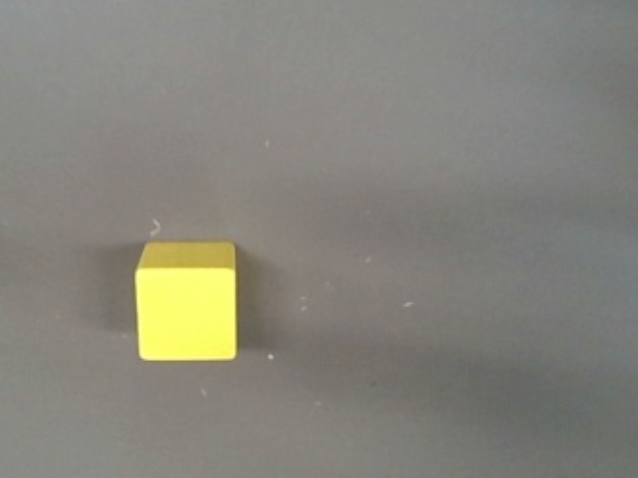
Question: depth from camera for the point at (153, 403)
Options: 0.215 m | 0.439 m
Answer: 0.439 m

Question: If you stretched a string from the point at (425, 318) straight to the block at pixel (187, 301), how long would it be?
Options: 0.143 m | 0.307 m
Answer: 0.143 m

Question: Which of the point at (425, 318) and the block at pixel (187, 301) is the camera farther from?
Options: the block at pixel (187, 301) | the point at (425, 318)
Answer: the point at (425, 318)

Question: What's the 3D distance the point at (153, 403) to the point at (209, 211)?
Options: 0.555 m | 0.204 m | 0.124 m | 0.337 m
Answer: 0.124 m

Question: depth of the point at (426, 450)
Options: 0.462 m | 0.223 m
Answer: 0.462 m

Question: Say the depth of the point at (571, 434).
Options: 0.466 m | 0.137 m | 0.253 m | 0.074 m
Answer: 0.466 m

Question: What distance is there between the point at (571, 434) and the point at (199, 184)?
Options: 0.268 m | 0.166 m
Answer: 0.268 m

